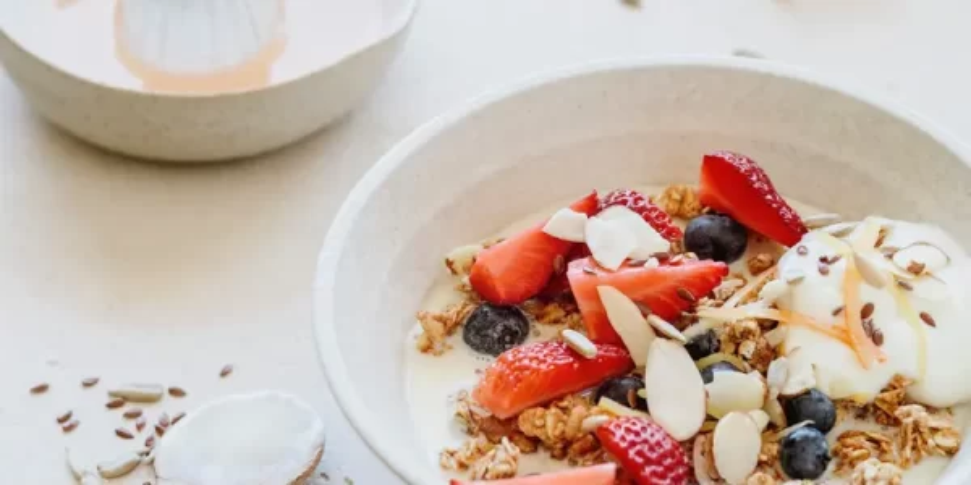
longest extent of the sliced almond located at (674,390): 2 centimeters.
the sliced almond located at (674,390) width, estimated: 1 centimeter.
lens-to-blueberry located at (496,328) distance: 40 centimeters.
the sliced strawberry located at (544,375) major axis length: 3 centimeters.
